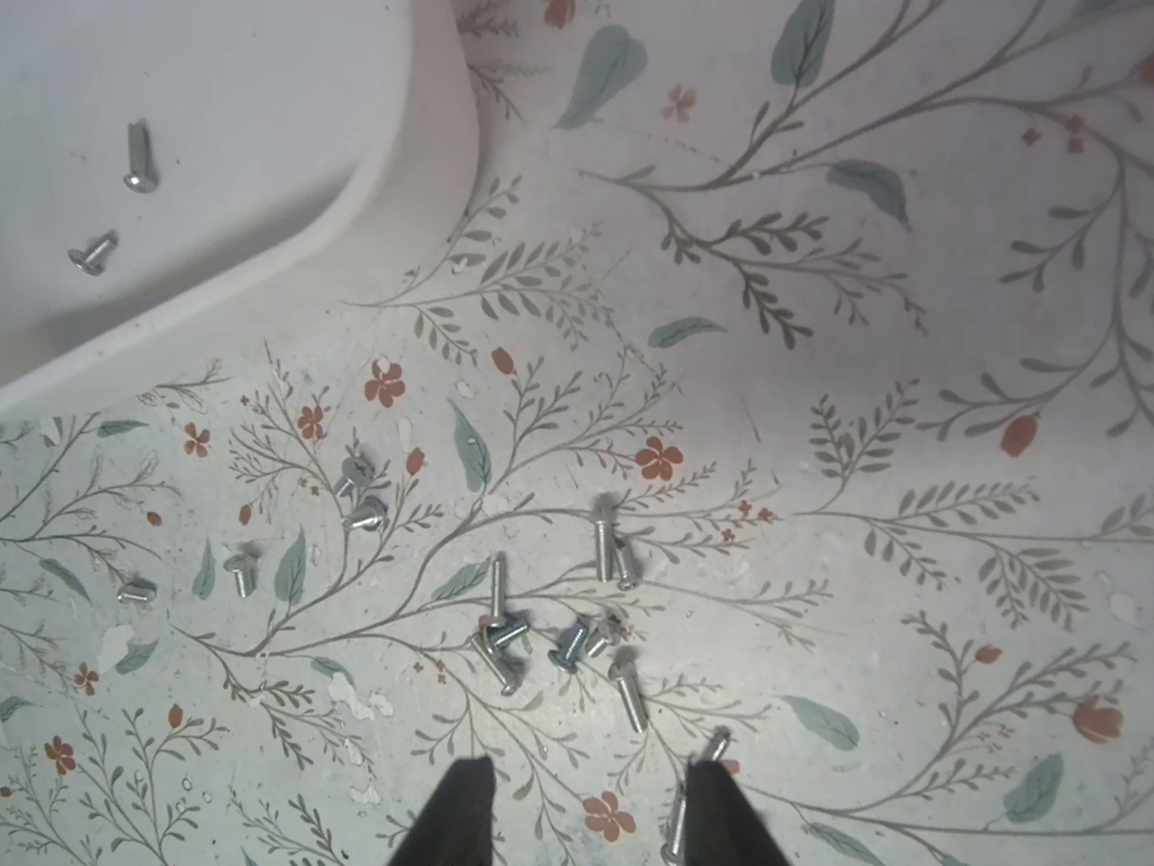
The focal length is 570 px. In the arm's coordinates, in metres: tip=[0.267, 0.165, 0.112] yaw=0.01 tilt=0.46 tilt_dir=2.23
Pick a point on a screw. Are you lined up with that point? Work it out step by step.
Screw: pixel (623, 673)
Going straight down, the gripper lands at: (676, 600)
Error right in the picture ≈ -0.016 m
Error up in the picture ≈ -0.023 m
Picture right, in the arm's axes = (cos(yaw), sin(yaw)) = (cos(0.01), sin(0.01)) = (1.000, 0.010)
Picture up, in the arm's axes = (-sin(yaw), cos(yaw)) = (-0.010, 1.000)
Move = error right × picture right + error up × picture up = -0.016 × (1.000, 0.010) + (-0.023) × (-0.010, 1.000) = (-0.016, -0.023) m
Target = tip + move = (0.267, 0.165) + (-0.016, -0.023) = (0.251, 0.142) m
Length of the move = √((-0.016)² + (-0.023)²) = 0.028 m
Lined up (within 0.02 m)? 0.028 ≥ 0.02, so no
